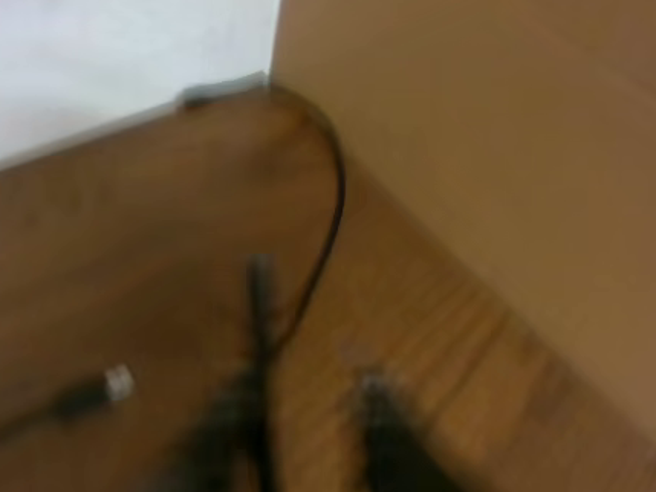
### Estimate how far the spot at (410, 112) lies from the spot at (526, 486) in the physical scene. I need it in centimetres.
about 24.2 centimeters

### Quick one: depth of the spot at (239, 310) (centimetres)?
about 30.1 centimeters

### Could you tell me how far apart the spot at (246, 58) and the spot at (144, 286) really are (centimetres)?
about 22.8 centimeters

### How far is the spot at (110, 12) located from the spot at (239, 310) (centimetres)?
about 21.1 centimeters

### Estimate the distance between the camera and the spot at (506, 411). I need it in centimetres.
about 31.0 centimeters

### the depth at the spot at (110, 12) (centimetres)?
about 30.8 centimeters

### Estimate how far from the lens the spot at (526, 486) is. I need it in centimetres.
about 28.7 centimeters

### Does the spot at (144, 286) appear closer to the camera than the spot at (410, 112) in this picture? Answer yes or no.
yes

